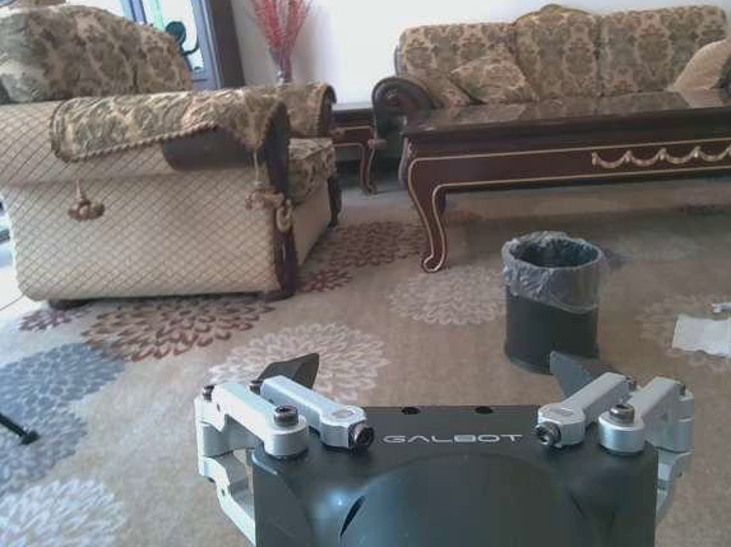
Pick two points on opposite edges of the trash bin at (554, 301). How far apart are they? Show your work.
True size ≈ 20.3 cm
Edge pixels: (506, 304), (599, 300)
Apparent size = √((599 − 506)² + (304 − 300)²) = 93 px
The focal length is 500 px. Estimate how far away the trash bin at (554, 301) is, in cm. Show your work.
Distance from the camera = focal length × true size / apparent size = 500 × 20.3 / 93 = 109.1 cm
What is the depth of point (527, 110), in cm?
191.1
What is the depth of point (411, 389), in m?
1.132
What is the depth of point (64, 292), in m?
1.625
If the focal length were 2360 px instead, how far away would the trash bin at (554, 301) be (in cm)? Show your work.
Distance from the camera = focal length × true size / apparent size = 2360 × 20.3 / 93 = 515.1 cm
